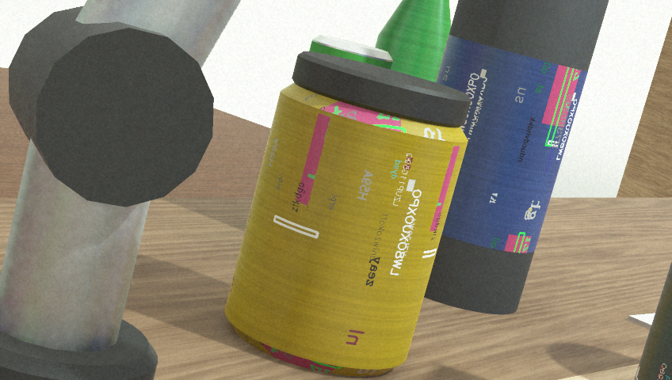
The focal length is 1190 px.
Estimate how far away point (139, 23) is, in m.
0.358
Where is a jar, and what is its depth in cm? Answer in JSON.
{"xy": [347, 215], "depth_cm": 51.2}
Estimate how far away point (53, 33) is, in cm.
37.0
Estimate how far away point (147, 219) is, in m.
0.729
